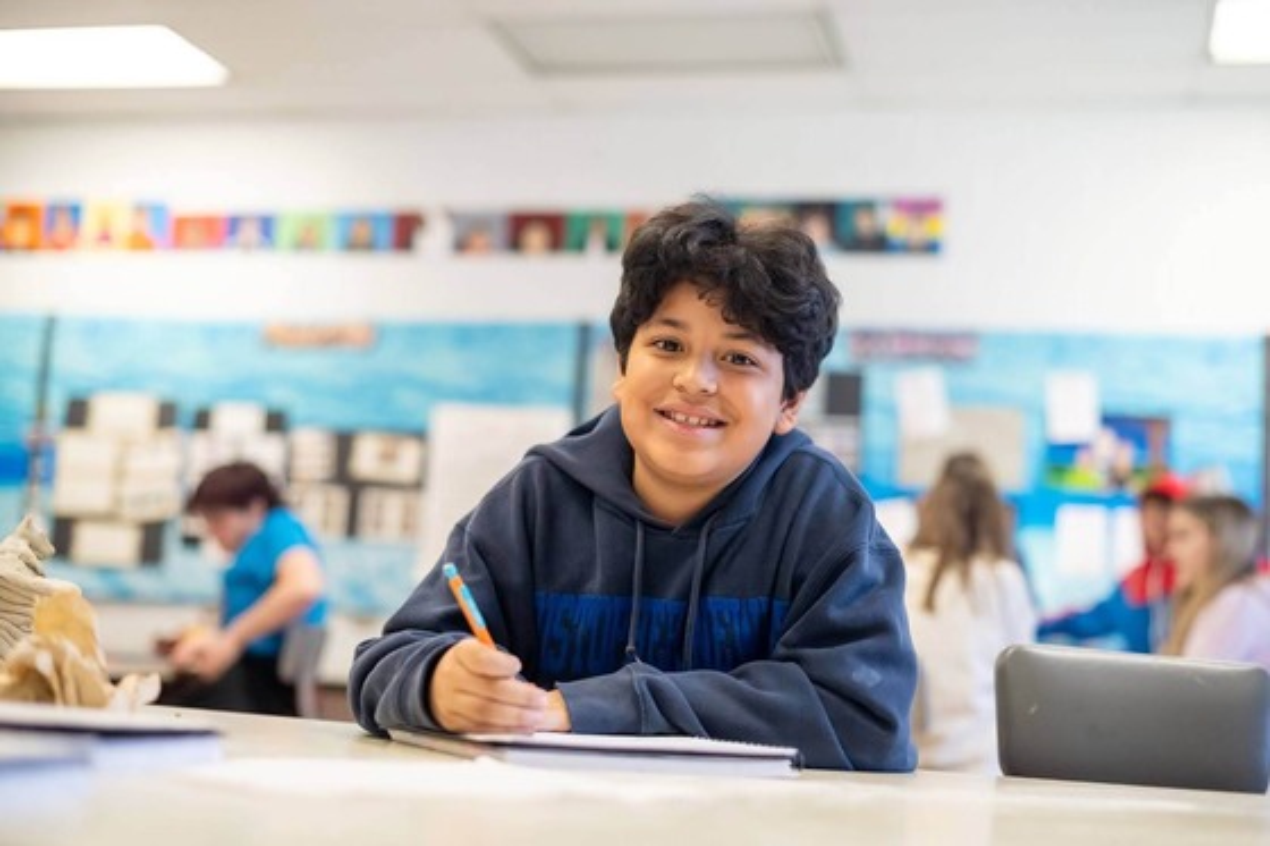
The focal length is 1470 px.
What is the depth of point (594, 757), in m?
1.205
